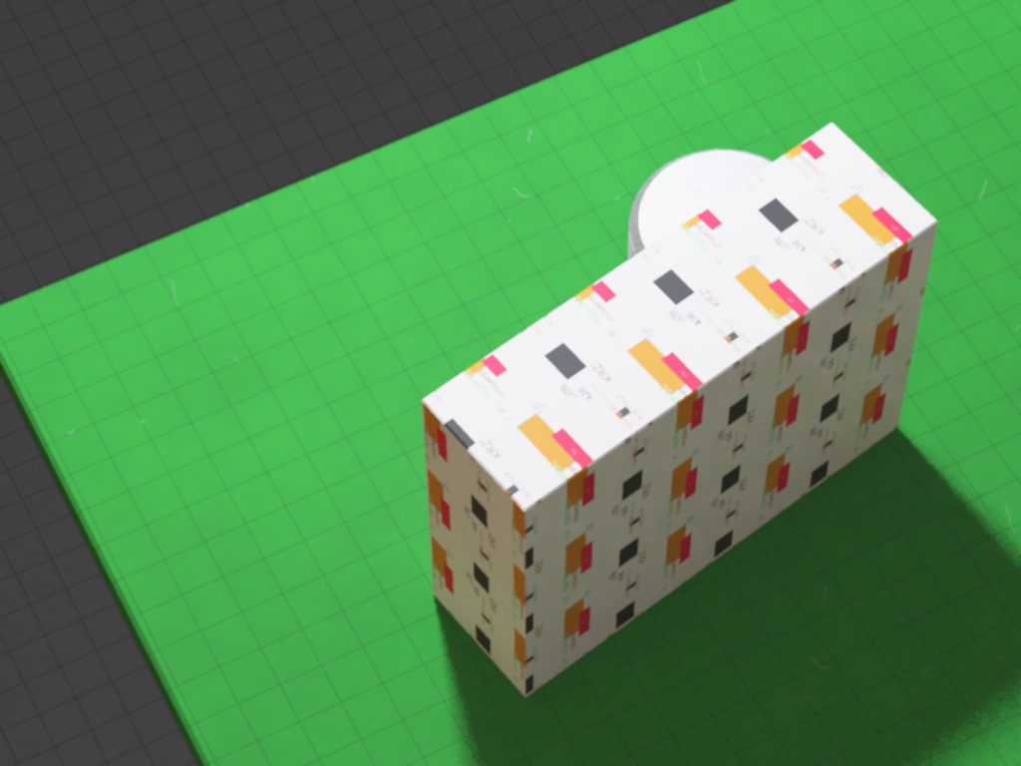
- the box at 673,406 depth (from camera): 1.2m
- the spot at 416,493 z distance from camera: 1.3m
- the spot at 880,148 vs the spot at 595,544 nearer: The spot at 595,544
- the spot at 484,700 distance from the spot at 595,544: 0.1m
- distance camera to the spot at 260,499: 1.3m
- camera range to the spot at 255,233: 1.4m
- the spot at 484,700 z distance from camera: 1.3m
